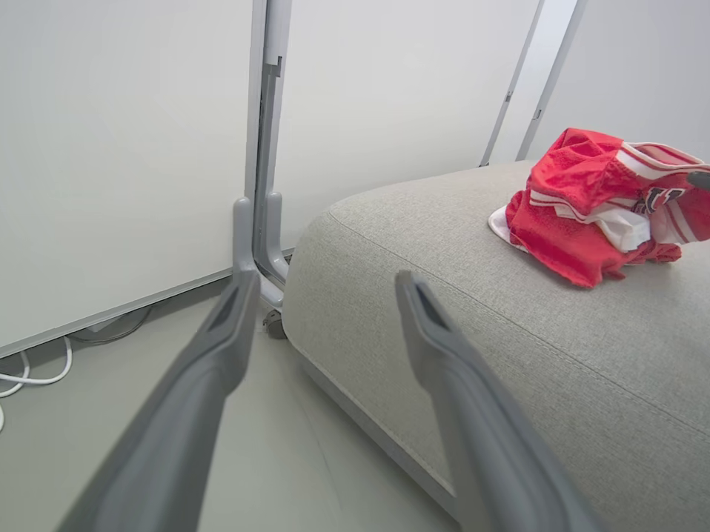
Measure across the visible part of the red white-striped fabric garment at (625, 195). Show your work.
Real size ≈ 13.5 cm
Edges: (611, 275), (635, 143)
Apparent size = √((635 - 611)² + (275 - 143)²) = 134 px
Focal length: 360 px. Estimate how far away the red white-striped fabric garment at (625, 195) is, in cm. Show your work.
Depth = focal length × real size / apparent size = 360 × 13.5 / 134 = 36.3 cm
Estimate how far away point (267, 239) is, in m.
0.83
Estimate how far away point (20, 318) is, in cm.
53.1
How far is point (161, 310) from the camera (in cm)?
76.4
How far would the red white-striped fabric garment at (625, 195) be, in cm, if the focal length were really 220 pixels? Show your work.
Depth = focal length × real size / apparent size = 220 × 13.5 / 134 = 22.2 cm
